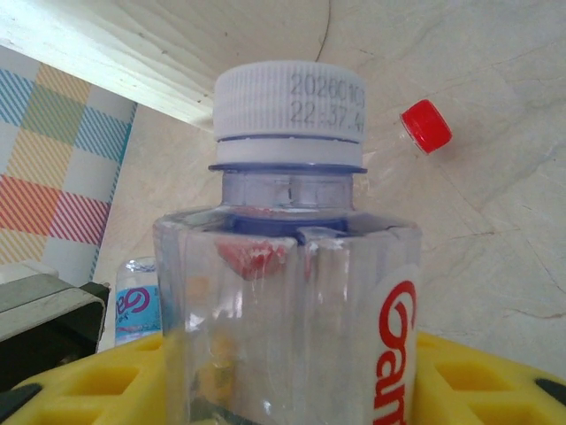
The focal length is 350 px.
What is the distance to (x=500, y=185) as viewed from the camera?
0.215 metres

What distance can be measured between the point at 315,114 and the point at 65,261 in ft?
2.333

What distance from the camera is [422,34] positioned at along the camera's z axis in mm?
280

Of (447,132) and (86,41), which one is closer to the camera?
(447,132)

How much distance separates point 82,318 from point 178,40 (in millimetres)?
238

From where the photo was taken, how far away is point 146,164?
0.586 m

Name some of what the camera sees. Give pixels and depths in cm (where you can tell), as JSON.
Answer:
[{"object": "red cap", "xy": [426, 124], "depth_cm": 20.9}, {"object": "clear plastic bottle", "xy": [287, 275]}]

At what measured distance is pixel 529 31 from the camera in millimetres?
225

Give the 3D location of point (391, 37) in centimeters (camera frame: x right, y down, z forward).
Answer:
(9.8, -15.3, 30.1)

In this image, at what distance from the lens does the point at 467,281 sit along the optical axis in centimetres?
21.4

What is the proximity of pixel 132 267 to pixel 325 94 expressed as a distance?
0.380m

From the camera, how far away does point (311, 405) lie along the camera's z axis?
56 mm

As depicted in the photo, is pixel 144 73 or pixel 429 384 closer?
pixel 429 384

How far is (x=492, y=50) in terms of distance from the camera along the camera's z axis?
23.8cm

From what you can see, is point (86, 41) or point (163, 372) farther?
point (86, 41)

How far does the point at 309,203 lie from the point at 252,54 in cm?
28.0

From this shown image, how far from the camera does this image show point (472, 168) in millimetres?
228

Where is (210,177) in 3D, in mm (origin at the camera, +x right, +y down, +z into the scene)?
(-86, -46, 439)
